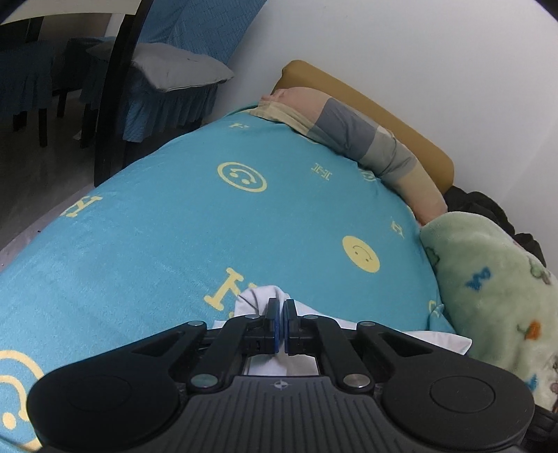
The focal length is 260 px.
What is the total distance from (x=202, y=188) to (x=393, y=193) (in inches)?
22.24

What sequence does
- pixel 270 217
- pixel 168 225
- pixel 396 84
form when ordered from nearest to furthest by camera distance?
pixel 168 225 < pixel 270 217 < pixel 396 84

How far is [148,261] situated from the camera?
0.656ft

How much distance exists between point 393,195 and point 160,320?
65.9cm

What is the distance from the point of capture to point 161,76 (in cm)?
53.3

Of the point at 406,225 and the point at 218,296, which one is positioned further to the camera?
the point at 406,225

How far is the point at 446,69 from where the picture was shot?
0.76 m

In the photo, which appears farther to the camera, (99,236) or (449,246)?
(449,246)

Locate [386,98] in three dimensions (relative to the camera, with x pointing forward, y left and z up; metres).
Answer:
(0.916, -0.446, 0.616)

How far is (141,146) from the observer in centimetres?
77.0

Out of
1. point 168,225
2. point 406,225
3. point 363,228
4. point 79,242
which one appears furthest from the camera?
point 406,225

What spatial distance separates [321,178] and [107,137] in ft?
2.09

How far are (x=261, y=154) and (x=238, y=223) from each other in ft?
0.66

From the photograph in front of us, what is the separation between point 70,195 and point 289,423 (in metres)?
0.92

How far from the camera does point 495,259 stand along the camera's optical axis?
1.153 ft

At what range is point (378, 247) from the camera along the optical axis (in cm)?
40.9

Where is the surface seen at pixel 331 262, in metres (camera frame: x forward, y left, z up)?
(0.319, -0.062, -0.024)

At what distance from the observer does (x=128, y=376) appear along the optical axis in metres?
0.06

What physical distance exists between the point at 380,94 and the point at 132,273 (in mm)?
1120

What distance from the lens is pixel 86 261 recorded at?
170mm

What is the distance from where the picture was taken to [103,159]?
64.1cm

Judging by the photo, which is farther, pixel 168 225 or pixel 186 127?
pixel 186 127

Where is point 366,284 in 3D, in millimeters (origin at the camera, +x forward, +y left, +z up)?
(323, -110, -53)
